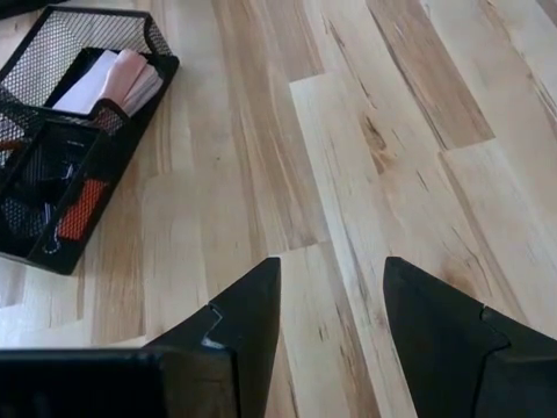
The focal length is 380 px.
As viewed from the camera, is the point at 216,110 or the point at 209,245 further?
the point at 216,110

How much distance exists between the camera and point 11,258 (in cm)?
27.5

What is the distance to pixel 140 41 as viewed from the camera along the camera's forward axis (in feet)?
1.12

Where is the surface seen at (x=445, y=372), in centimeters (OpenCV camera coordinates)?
(3.1, 3.1, 6.8)

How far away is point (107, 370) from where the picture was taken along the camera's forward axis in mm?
35

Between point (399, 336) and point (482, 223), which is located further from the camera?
point (482, 223)

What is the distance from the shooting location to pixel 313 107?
299 mm

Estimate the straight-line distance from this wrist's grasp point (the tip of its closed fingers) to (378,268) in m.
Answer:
0.14

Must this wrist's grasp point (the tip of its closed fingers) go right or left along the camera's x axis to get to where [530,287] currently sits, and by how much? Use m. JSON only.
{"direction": "right", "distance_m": 0.132}

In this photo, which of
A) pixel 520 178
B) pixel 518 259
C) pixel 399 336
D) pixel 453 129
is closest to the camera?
pixel 399 336

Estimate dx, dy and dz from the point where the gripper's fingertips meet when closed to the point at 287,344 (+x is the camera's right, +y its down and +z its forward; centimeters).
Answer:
(-1.2, 6.2, 12.0)

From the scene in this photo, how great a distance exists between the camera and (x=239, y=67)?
334 millimetres

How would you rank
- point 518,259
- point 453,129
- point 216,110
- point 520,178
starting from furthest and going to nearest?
point 216,110
point 453,129
point 520,178
point 518,259

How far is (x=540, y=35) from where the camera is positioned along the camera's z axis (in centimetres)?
28.5

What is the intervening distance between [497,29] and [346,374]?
0.29 meters

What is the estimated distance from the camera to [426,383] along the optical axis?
7.6 centimetres

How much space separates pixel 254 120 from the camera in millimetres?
306

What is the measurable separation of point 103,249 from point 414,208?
0.22m

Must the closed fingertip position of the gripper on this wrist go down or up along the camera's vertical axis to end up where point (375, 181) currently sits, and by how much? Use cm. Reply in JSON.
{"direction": "up", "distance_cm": 3.9}

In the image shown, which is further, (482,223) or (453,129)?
(453,129)

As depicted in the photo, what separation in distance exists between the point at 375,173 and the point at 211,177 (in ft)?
0.40

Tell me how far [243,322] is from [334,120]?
245mm

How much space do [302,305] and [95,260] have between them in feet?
0.51

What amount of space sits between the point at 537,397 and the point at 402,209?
8.32 inches

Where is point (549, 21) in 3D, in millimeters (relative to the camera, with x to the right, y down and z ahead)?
(220, -153, 289)

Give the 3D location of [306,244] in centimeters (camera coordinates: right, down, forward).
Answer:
(2.0, 2.4, 25.2)

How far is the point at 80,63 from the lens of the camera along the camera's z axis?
374mm
